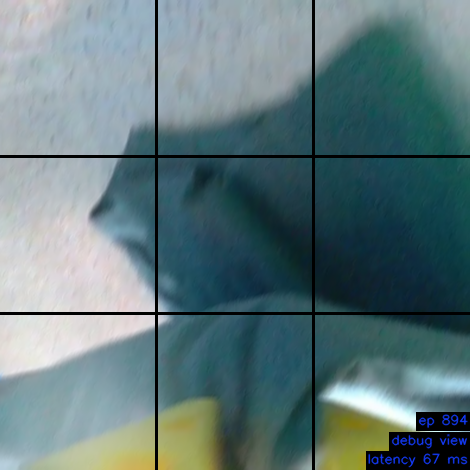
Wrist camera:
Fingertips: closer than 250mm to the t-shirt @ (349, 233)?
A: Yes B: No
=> A: Yes
